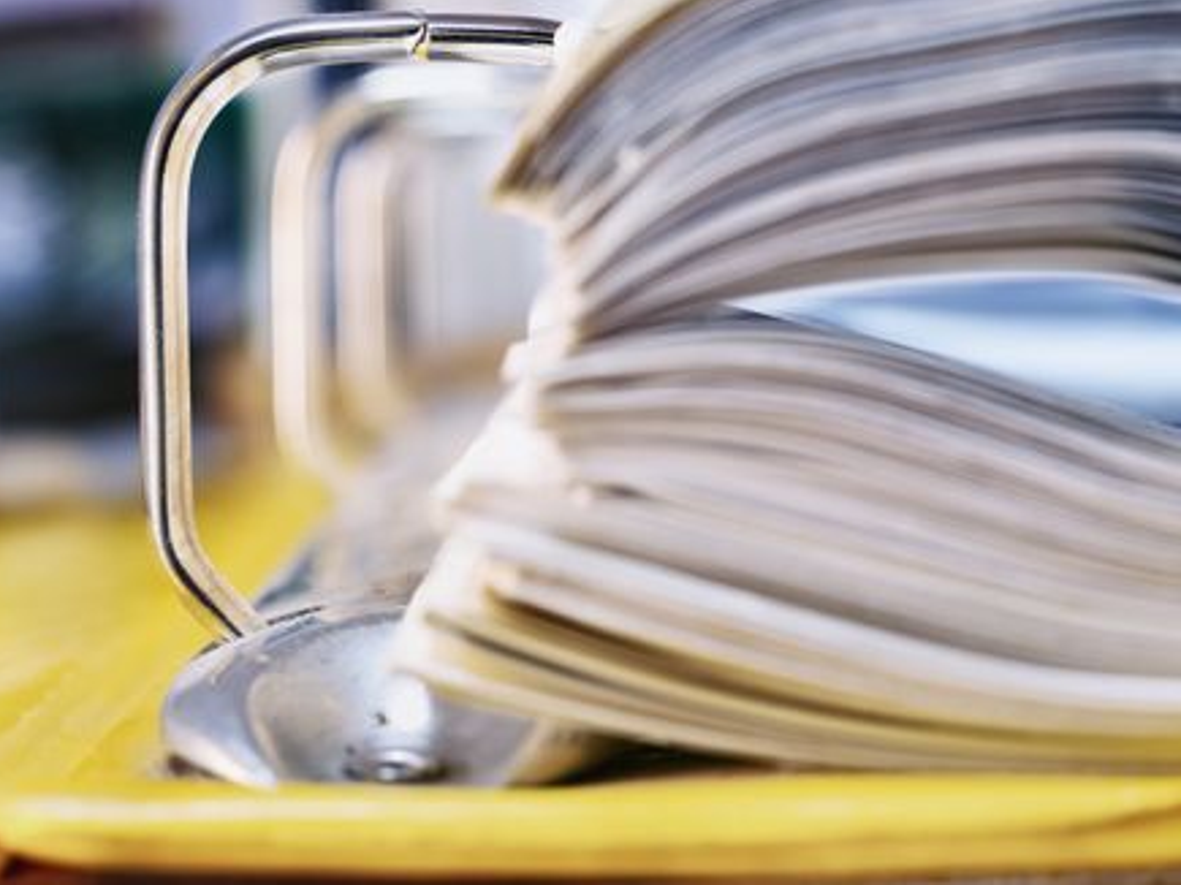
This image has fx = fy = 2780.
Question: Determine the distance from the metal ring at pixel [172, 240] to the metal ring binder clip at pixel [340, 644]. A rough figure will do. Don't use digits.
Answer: three centimetres

